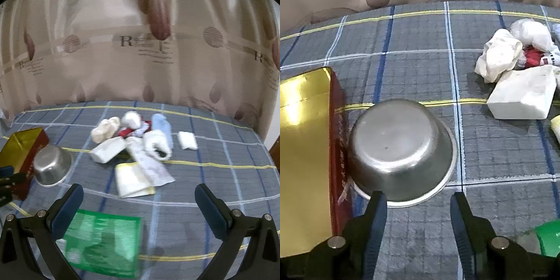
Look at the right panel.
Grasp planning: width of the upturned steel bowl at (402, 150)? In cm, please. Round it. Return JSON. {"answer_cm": 12}
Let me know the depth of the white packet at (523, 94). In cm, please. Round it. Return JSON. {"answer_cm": 24}
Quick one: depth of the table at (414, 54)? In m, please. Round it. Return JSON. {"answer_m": 0.36}
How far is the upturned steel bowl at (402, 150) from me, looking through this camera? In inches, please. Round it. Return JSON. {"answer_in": 9}
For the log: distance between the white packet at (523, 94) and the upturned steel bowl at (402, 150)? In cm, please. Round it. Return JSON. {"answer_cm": 14}
